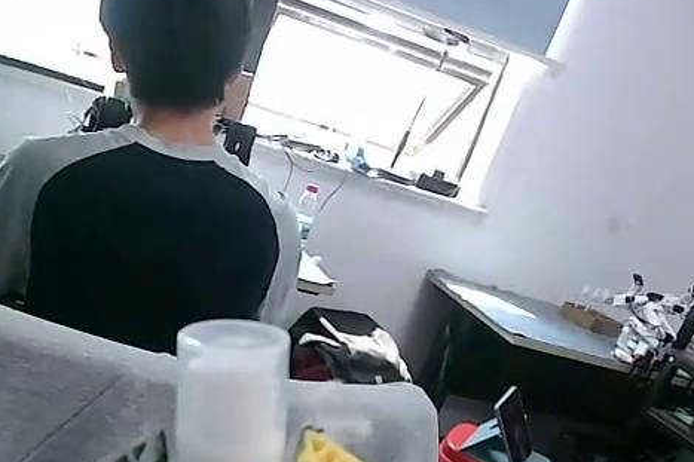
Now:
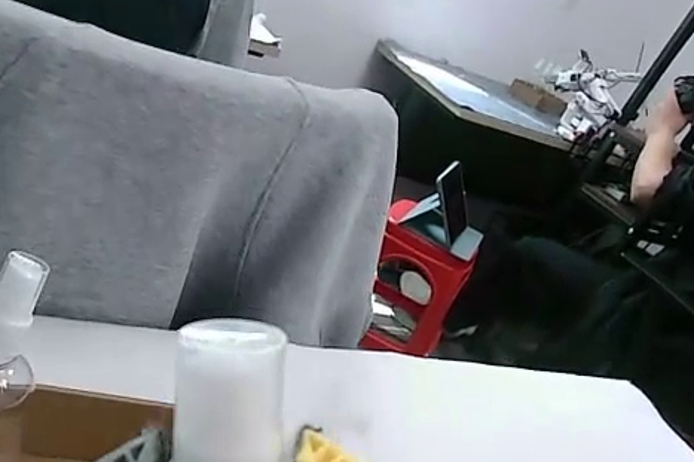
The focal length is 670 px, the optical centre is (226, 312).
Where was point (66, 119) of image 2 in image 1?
[141, 435]
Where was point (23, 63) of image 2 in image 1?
[108, 394]
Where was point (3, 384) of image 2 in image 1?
out of view
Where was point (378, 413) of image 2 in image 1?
out of view
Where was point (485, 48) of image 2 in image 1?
[531, 272]
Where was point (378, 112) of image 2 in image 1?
[418, 410]
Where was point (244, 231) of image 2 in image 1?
out of view
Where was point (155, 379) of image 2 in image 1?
out of view
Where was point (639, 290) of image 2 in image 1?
out of view
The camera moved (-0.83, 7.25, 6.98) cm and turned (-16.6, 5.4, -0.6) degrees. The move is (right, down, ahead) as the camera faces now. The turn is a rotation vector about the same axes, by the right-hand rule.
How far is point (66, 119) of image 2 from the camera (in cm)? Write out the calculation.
Same point in image 1: (141, 435)
Lens distortion: small
Without the rotation = (141, 435) rotated by (16.6, -5.4, 0.6) degrees = (76, 238)
Parallax in y = 238 - 119 = 119 px
Pixels from centre = 238 - 312 = -74 px
Depth = (focal length * move down - pixels from centre * move ahead) / parallax = (670 * 7.25 - (-74) * 6.98) / 119 = (4857.5 - (-516.52)) / 119 = 5374.02 / 119 = 45.2 cm
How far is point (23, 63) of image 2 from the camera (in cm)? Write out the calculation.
Same point in image 1: (108, 394)
Lens distortion: small
Without the rotation = (108, 394) rotated by (16.6, -5.4, 0.6) degrees = (40, 196)
Parallax in y = 196 - 63 = 133 px
Pixels from centre = 196 - 312 = -116 px
Depth = (focal length * move down - pixels from centre * move ahead) / parallax = (670 * 7.25 - (-116) * 6.98) / 133 = (4857.5 - (-809.68)) / 133 = 5667.18 / 133 = 42.6 cm
